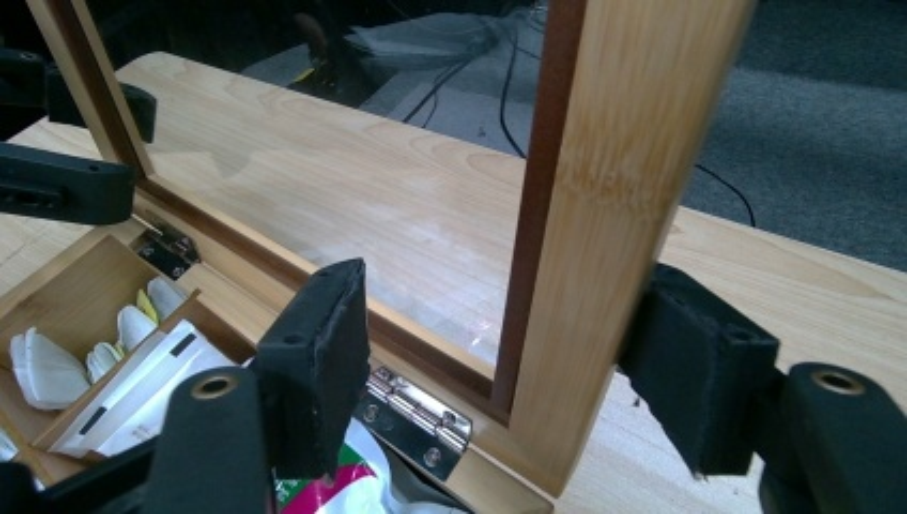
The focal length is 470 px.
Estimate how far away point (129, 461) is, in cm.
6.1
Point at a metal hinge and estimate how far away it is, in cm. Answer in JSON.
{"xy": [401, 412], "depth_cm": 14.1}
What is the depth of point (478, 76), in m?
1.524
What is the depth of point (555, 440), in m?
0.110
